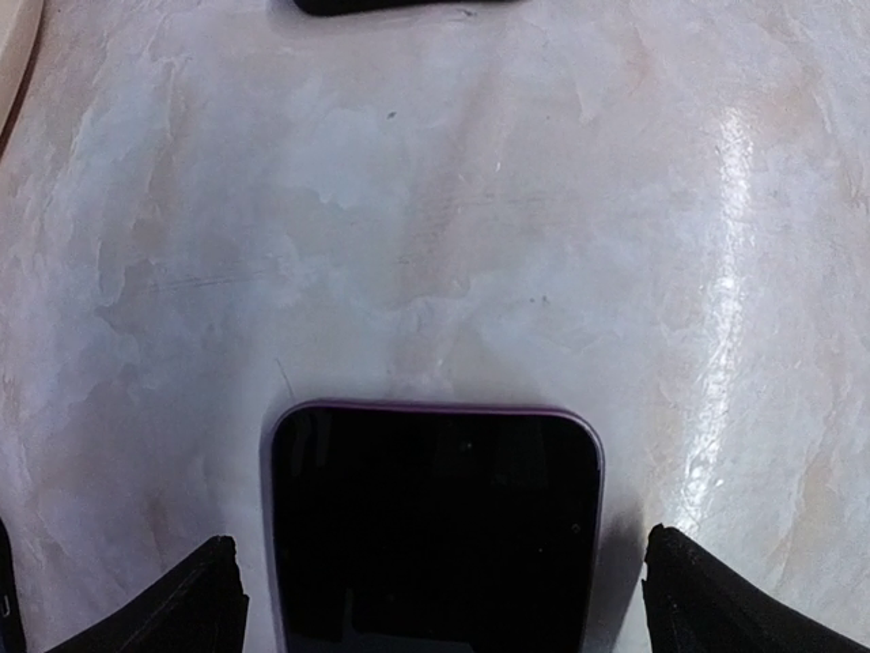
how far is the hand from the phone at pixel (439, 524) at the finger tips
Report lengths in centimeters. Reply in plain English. The gap from the gripper tips to the phone at pixel (439, 524) is around 0.9 centimeters.
